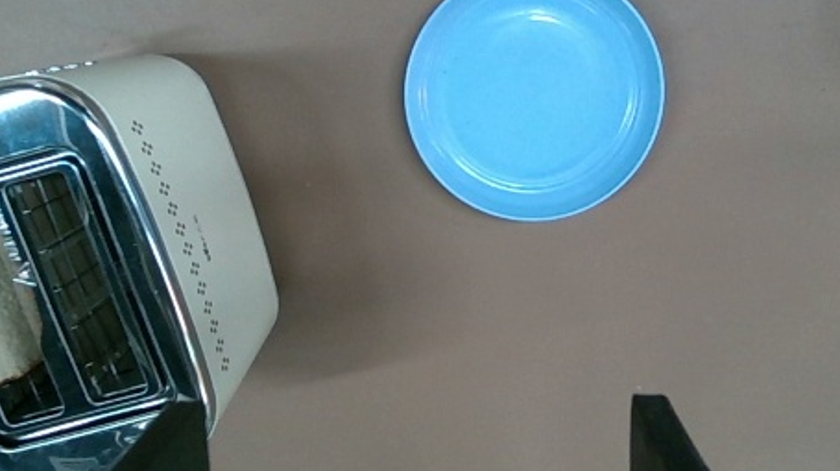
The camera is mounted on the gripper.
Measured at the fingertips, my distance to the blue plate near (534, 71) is 0.416 meters.
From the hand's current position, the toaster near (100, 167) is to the left.
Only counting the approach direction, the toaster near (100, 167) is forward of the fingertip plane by 0.229 meters.
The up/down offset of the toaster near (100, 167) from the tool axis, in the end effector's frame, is 0.029 meters up.
